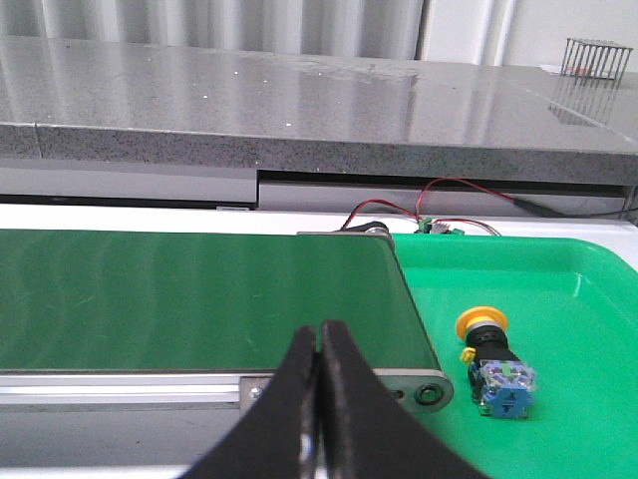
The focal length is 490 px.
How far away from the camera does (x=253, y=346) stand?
27.6cm

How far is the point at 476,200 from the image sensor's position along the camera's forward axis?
0.592 meters

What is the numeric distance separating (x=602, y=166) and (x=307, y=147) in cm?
33.2

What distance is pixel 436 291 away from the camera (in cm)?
44.9

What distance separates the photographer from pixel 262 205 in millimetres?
583

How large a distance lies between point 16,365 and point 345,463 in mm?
250

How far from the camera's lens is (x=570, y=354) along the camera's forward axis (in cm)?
38.4

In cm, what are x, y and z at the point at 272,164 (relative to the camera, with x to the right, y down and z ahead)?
(-4.7, -7.0, 53.7)

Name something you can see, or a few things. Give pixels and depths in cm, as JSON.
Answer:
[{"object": "green tray", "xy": [558, 288], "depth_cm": 46.4}, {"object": "button", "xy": [494, 361], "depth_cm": 33.0}]

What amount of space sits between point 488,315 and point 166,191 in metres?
0.377

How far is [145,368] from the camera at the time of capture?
0.257 metres

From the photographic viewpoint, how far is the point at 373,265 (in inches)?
14.10

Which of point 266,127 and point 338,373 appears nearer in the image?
point 338,373

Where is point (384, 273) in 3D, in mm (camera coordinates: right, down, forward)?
(49, 33, 350)

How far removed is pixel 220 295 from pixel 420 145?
0.311 meters

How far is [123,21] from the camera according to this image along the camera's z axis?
1.044 m

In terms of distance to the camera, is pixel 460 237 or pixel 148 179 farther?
pixel 148 179

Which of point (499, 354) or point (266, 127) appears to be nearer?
point (499, 354)
